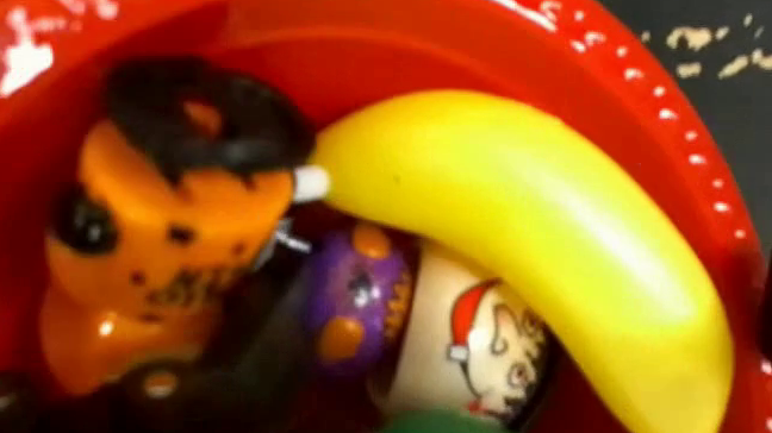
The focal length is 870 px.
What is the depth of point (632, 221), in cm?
13.5
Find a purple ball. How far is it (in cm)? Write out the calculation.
Position in the image: (358, 265)
Edges: (308, 297), (409, 302)
Apparent size = √((409 - 308)² + (302 - 297)²) = 101 px
Physical size ≈ 1.7 cm
Distance = focal length × physical size / apparent size = 870 × 1.7 / 101 = 14.6 cm
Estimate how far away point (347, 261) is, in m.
0.14
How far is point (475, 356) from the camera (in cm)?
14.5
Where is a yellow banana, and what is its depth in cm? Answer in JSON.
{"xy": [458, 168], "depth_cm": 13.4}
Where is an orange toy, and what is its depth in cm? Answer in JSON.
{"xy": [178, 198], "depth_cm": 12.0}
